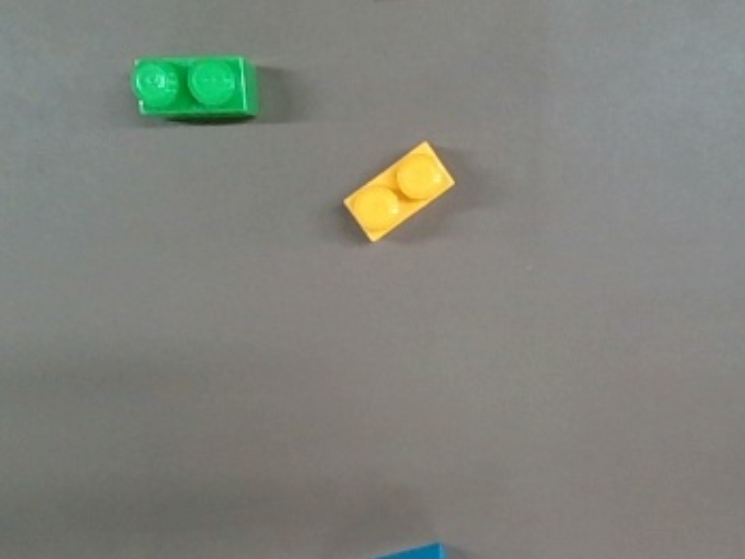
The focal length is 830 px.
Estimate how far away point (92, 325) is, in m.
0.549
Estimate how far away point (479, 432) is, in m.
0.580
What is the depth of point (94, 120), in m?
0.518
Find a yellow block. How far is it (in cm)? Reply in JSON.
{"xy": [415, 182], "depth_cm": 48.7}
